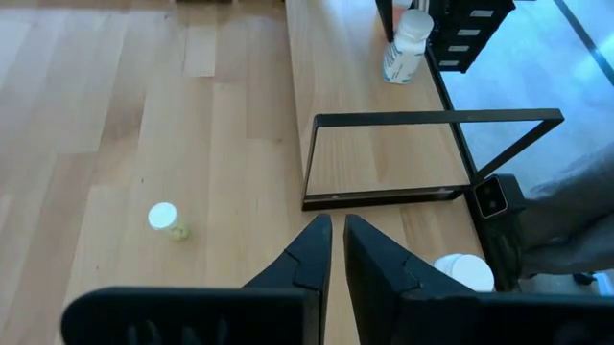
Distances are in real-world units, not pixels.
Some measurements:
Report the point-to-point distance between the spot at x=36, y=289 and the spot at x=100, y=220. Roughly is fine.

Roughly 86 millimeters

Compute the depth difference, the spot at x=203, y=44 minus the spot at x=198, y=235. Roughly is fine.

Roughly 134 millimeters

Please tell me the depth of the spot at x=326, y=121 as seen from the camera. Roughly is fine.

Roughly 228 millimeters

